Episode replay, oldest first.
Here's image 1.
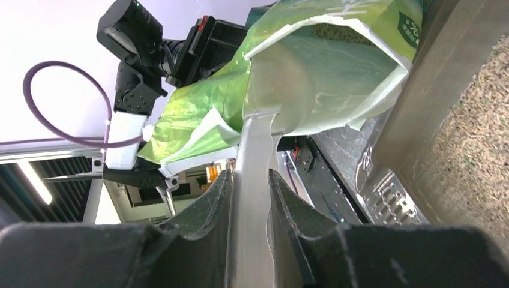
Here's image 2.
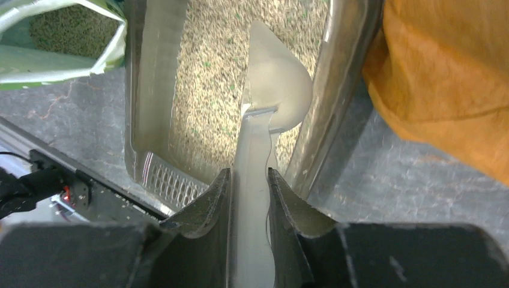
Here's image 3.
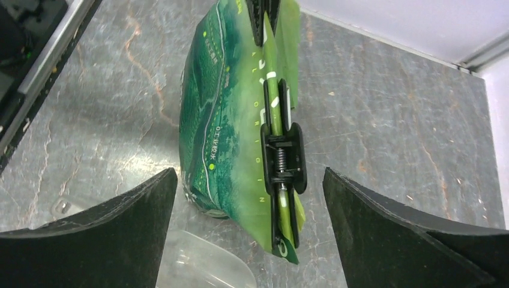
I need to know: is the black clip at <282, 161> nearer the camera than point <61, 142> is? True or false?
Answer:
True.
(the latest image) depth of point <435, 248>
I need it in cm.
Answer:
Its depth is about 5.9 centimeters.
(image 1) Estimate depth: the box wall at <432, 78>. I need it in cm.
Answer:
It's roughly 24.6 centimeters from the lens.
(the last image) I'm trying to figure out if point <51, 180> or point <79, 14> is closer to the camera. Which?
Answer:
That would be point <51, 180>.
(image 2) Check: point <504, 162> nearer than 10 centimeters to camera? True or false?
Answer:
False.
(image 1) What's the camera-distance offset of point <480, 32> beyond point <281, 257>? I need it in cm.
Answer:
It's 13.7 centimeters deeper.
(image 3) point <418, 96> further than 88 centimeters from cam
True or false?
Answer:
False.
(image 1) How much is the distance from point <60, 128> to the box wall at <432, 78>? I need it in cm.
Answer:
Best guess: 97.1 centimeters.
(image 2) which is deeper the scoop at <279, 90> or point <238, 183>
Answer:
the scoop at <279, 90>
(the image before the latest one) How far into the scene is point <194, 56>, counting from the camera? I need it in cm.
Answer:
Close to 36.2 centimeters.
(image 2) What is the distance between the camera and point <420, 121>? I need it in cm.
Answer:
Roughly 22.0 centimeters.
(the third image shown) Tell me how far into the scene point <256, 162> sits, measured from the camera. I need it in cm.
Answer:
The camera is 17.7 centimeters from point <256, 162>.
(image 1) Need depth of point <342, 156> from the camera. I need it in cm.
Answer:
Somewhere near 47.9 centimeters.
